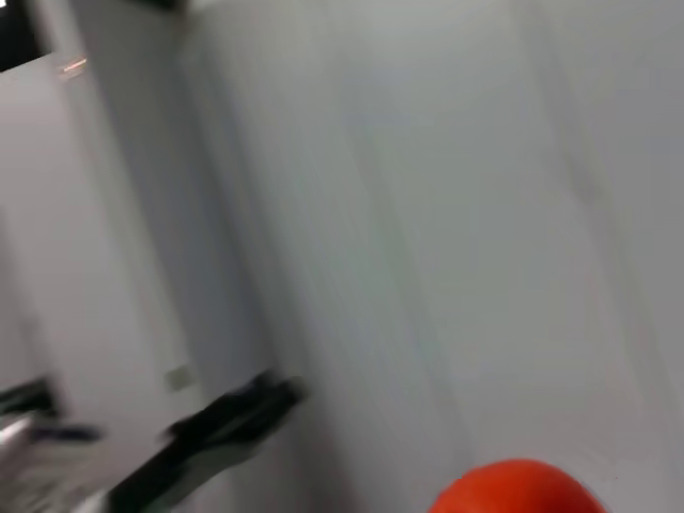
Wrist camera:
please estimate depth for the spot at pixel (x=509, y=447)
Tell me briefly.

From the viewpoint of this photo, the spot at pixel (x=509, y=447) is 50.2 cm away.

